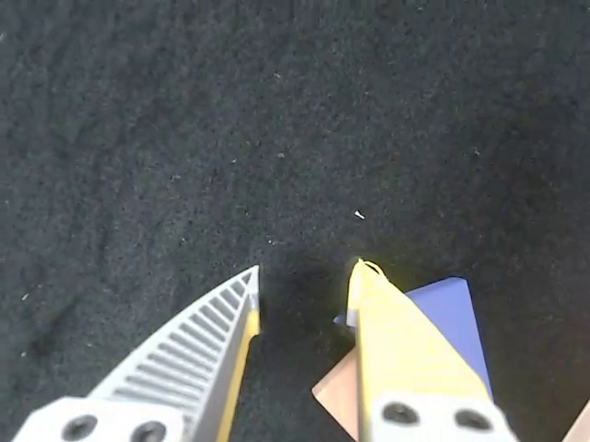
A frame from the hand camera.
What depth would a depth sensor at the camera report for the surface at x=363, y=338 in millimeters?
About 97 mm from the camera.

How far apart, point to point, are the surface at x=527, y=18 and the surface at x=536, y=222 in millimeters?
Straight line: 75 mm.

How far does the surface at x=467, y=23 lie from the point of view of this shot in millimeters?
Depth: 152 mm.

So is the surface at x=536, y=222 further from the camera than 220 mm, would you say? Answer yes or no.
no

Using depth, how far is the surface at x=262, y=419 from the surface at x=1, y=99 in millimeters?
Around 142 mm, point to point.

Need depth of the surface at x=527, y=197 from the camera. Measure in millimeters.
I'd say 152 mm.

